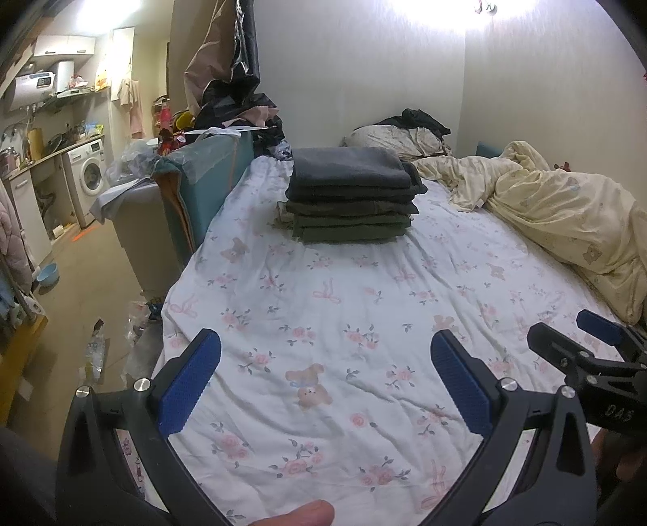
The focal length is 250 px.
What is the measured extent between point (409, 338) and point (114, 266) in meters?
1.670

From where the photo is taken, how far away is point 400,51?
1.197 m

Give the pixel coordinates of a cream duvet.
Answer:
[566,215]

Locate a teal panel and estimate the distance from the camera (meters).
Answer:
[202, 182], 0.487 meters

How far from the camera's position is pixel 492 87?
3.483 feet

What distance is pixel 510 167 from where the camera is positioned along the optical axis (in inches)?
29.38

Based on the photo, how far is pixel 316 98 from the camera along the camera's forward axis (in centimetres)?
136.6

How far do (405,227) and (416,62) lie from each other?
150.8 cm

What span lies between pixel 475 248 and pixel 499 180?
438 mm

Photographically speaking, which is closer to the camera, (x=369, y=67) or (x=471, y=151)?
(x=369, y=67)

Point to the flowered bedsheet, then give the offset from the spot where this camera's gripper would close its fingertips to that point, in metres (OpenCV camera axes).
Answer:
(324, 324), offset (-0.001, 0.065, 0.247)

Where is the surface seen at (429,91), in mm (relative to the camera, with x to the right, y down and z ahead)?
(751, -1203, 1370)

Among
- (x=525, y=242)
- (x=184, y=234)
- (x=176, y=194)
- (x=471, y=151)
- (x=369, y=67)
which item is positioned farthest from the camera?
(x=471, y=151)

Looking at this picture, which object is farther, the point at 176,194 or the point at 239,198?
the point at 239,198

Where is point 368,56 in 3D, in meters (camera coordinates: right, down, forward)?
(0.291, -1.335, 1.216)

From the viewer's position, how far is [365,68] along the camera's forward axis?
1.272m

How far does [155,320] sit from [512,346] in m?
1.011

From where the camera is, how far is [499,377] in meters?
0.278

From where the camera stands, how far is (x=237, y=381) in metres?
0.278

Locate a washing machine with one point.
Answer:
(91, 178)

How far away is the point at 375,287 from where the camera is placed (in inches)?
18.05
